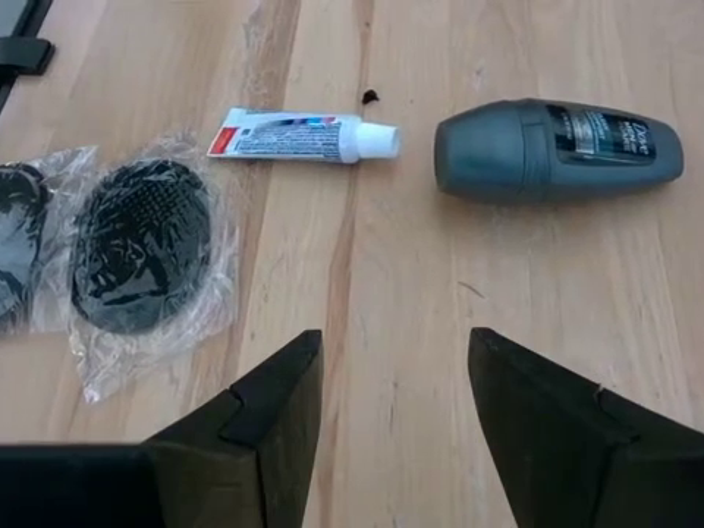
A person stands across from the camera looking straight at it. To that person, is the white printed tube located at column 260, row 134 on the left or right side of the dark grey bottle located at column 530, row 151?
right
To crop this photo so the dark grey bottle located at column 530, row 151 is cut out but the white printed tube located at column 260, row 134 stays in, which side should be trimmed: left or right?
right
